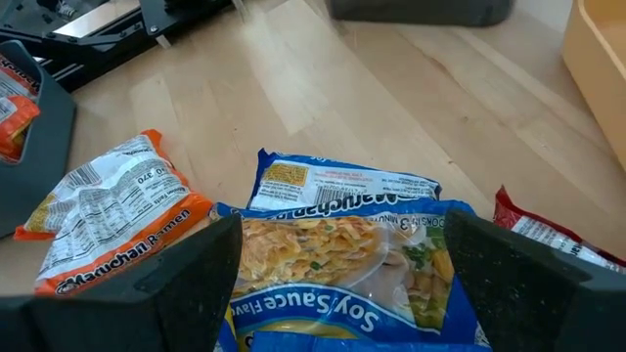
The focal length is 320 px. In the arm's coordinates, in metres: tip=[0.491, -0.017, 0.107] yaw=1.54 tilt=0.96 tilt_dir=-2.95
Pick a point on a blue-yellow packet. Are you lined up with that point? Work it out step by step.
Blue-yellow packet: at (394, 299)
Going straight down, the gripper lands at: (363, 266)
Offset right in the picture ≈ 0.011 m
Offset up in the picture ≈ -0.013 m
Picture right, in the arm's axes = (cos(yaw), sin(yaw)) = (cos(1.54), sin(1.54)) = (0.031, 1.000)
Picture up, in the arm's axes = (-sin(yaw), cos(yaw)) = (-1.000, 0.031)
Move = offset right * picture right + offset up * picture up = 0.011 * (0.031, 1.000) + (-0.013) * (-1.000, 0.031) = (0.013, 0.011) m
Target = tip + move = (0.491, -0.017) + (0.013, 0.011) = (0.504, -0.006) m
Distance to move = sqrt(0.013^2 + 0.011^2) = 0.017 m
Lined up (within 0.02 m)? 0.017 < 0.02, so yes
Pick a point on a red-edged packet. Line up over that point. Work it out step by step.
Red-edged packet: at (524, 223)
Going straight down, the gripper lands at: (363, 266)
Offset right in the picture ≈ 0.086 m
Offset up in the picture ≈ 0.031 m
Picture right, in the arm's axes = (cos(yaw), sin(yaw)) = (cos(1.54), sin(1.54)) = (0.031, 1.000)
Picture up, in the arm's axes = (-sin(yaw), cos(yaw)) = (-1.000, 0.031)
Move = offset right * picture right + offset up * picture up = 0.086 * (0.031, 1.000) + 0.031 * (-1.000, 0.031) = (-0.028, 0.087) m
Target = tip + move = (0.491, -0.017) + (-0.028, 0.087) = (0.463, 0.070) m
Distance to move = sqrt((-0.028)^2 + 0.087^2) = 0.091 m
Lined up to begin with (within 0.02 m)? 0.091 >= 0.02, so no
